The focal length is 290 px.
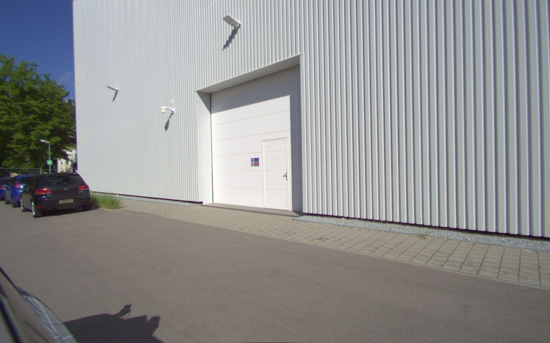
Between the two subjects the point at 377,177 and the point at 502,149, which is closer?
the point at 502,149

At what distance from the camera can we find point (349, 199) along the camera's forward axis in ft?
22.6

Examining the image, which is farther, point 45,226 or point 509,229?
point 45,226

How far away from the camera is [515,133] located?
15.8 ft

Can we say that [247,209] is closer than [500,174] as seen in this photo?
No

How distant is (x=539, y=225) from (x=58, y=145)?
4316 centimetres

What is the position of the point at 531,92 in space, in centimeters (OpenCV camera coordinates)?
(429, -124, 469)

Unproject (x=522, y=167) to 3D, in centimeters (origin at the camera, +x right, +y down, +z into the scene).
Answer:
(420, -6, 478)

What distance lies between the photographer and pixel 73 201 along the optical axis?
10058 mm

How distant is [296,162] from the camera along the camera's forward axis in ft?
28.5

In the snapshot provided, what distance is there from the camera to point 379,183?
637cm

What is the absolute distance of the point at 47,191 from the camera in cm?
960

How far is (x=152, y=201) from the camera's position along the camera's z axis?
43.3 ft

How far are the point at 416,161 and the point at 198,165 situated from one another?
25.7 ft

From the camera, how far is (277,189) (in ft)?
30.2

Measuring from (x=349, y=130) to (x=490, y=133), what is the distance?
267 centimetres

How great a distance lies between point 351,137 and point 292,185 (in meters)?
2.71

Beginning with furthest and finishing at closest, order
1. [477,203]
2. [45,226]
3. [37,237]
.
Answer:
[45,226] → [37,237] → [477,203]

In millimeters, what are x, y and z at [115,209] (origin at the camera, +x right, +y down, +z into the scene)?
(-5859, 1430, 10808)

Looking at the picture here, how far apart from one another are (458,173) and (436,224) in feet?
3.41

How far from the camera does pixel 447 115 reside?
548 centimetres

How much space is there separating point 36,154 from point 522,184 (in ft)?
149

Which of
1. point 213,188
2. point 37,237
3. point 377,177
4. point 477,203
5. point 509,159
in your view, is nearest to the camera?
point 509,159
